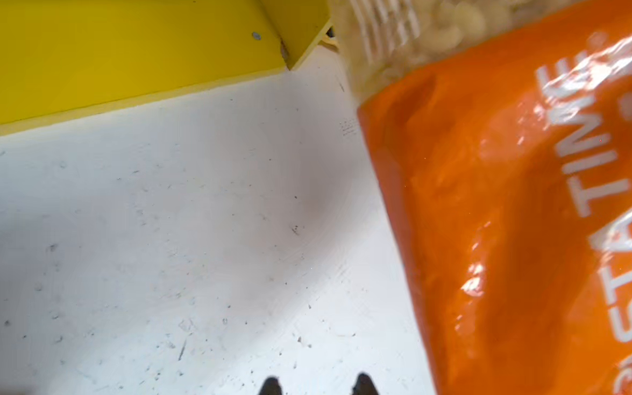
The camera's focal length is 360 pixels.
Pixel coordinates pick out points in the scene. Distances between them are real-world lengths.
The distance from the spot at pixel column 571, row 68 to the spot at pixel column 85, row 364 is 26.1 cm.
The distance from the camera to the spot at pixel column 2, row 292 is 19.4 cm.
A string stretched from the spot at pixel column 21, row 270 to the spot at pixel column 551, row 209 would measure 25.7 cm.
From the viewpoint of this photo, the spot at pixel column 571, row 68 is 11.9 cm away.
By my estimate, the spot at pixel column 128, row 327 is 22.1 cm from the camera.
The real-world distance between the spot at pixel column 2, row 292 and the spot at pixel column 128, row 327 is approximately 6.5 cm.
